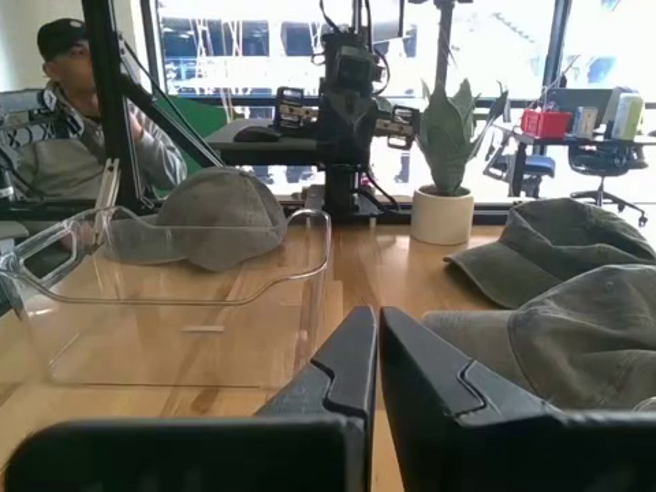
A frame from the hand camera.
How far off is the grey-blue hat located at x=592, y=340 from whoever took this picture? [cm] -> 32.2 centimetres
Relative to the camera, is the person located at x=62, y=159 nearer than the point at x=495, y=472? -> no
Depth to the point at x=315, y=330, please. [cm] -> 44.6 centimetres
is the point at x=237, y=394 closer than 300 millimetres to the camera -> no
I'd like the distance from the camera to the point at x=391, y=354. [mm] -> 90 millimetres
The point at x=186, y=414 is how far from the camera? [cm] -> 33.6 centimetres
